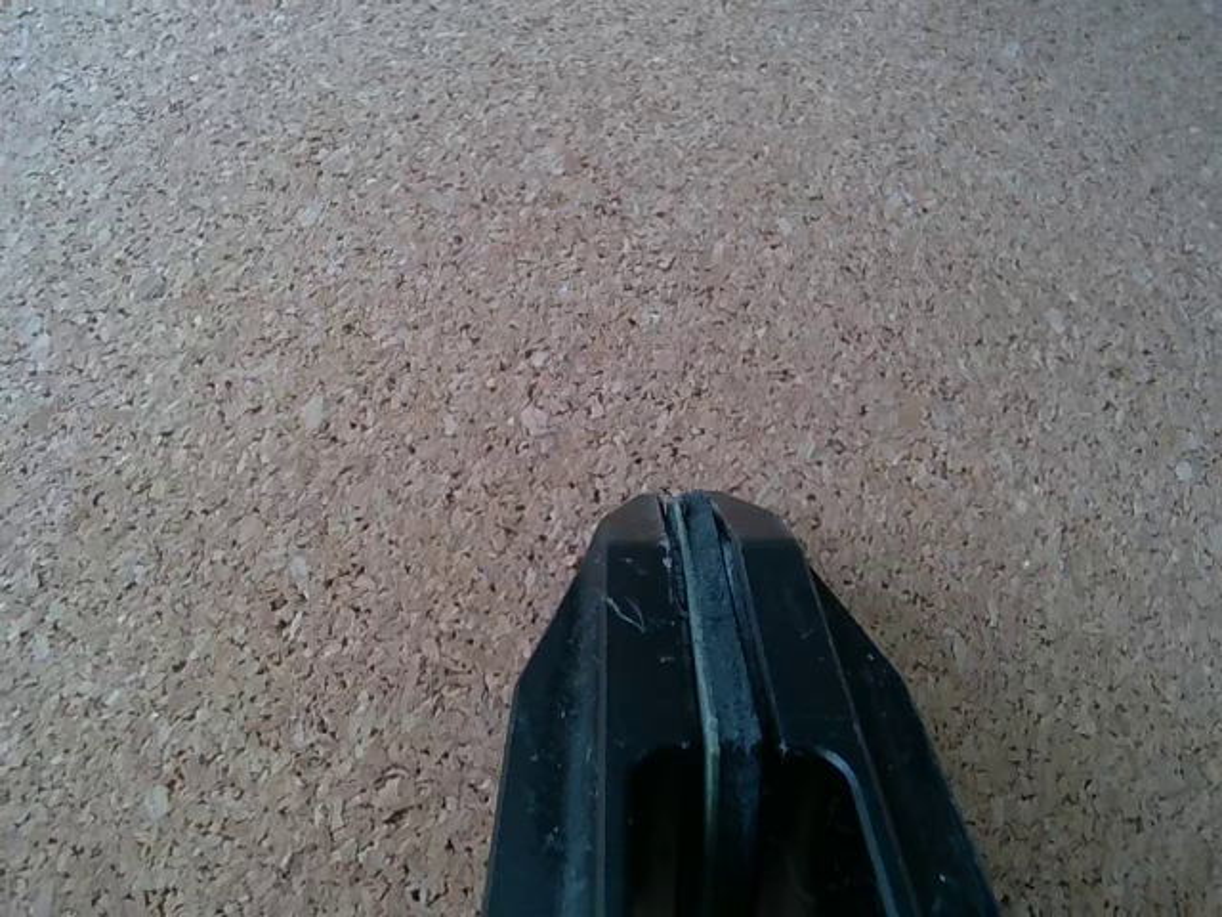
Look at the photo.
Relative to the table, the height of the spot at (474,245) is 0.0cm.
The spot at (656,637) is 3.6cm above the table.
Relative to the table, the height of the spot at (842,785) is 4.2cm.
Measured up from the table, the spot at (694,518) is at 1.9cm.
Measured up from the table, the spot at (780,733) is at 4.1cm.
